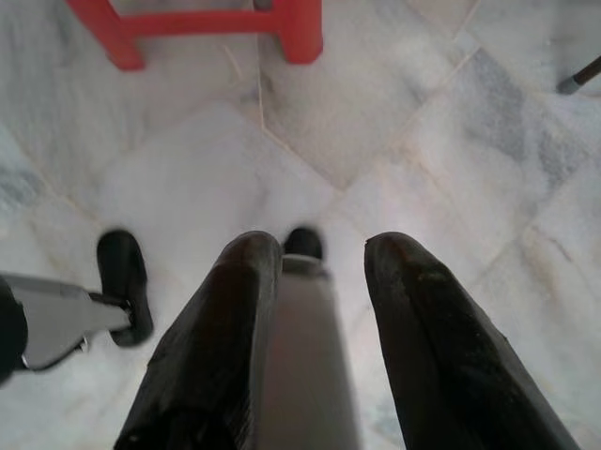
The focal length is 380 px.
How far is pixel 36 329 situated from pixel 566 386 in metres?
0.794

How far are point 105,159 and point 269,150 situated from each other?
26.9 cm

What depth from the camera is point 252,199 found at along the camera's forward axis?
0.620 meters

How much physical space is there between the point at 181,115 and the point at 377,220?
36.5 centimetres

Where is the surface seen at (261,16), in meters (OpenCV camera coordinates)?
(-0.051, -0.263, 0.480)

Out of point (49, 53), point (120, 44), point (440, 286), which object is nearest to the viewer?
point (440, 286)

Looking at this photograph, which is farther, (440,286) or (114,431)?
(114,431)

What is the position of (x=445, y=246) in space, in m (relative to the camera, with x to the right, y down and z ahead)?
(0.243, 0.042, 0.632)

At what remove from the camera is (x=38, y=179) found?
2.010ft

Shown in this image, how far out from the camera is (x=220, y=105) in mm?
612

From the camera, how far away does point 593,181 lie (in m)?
0.635

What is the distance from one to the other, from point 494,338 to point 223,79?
624 mm

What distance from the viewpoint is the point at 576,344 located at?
64.9 centimetres

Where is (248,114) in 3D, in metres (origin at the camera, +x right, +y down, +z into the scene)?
(-0.086, -0.174, 0.614)

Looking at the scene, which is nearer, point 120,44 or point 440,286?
point 440,286

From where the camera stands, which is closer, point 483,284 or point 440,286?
point 440,286

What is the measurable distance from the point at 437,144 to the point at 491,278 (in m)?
0.247

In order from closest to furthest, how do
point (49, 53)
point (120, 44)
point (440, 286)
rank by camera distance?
point (440, 286) < point (120, 44) < point (49, 53)

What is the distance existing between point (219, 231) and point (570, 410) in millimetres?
682

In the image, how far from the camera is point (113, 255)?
59.5cm

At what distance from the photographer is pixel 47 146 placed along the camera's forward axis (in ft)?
2.002

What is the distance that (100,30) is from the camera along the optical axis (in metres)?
0.486

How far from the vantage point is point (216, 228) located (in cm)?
62.2
